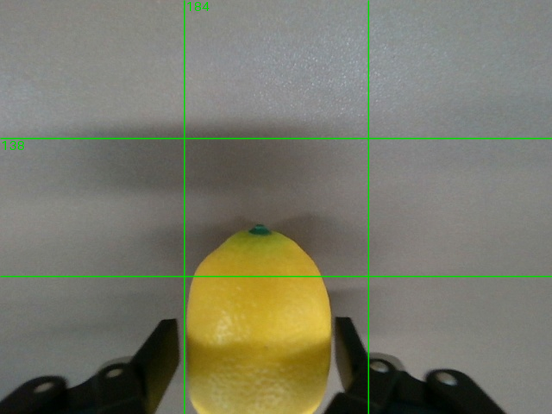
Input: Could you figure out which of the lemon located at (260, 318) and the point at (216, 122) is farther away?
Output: The point at (216, 122).
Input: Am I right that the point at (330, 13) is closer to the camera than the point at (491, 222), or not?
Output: Yes.
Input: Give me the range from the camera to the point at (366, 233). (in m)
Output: 0.163 meters.
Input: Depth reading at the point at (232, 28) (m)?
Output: 0.137 meters.
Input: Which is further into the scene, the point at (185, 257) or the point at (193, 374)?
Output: The point at (185, 257).
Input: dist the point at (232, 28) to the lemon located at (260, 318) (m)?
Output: 0.114 meters.
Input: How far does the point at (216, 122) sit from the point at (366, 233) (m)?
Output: 0.087 meters.
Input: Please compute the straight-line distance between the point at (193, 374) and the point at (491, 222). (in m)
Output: 0.151 meters.
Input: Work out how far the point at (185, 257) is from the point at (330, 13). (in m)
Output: 0.127 meters.
